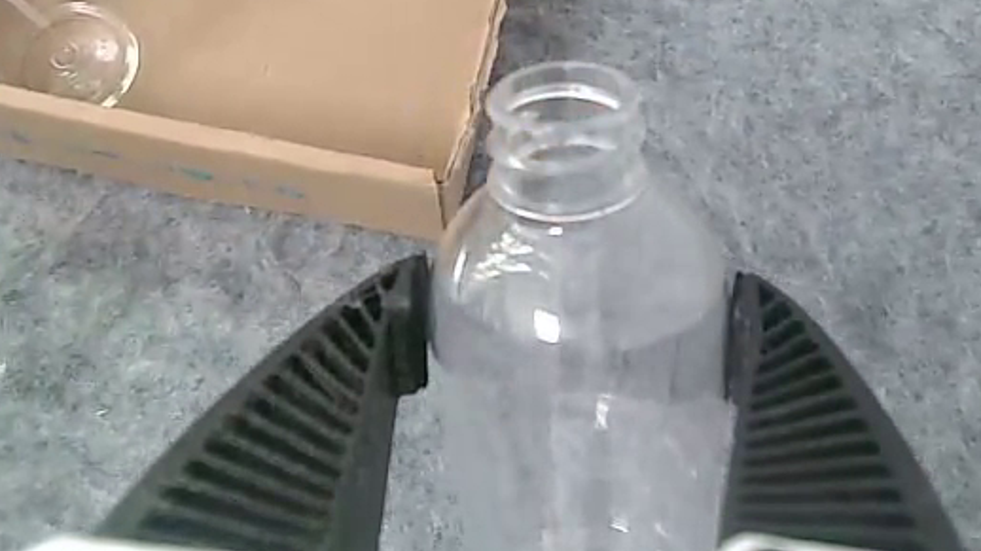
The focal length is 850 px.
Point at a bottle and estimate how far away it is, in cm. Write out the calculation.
Position in the image: (582, 281)
Endpoints: (432, 335), (724, 335)
Apparent size = 724 - 432 = 292 px
Real size ~ 4.6 cm
Distance = focal length * real size / apparent size = 850 * 4.6 / 292 = 13.4 cm
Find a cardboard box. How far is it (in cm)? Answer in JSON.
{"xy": [317, 31], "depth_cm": 27.8}
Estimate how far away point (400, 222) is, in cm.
23.0
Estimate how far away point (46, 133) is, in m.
0.22
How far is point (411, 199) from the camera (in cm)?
21.0
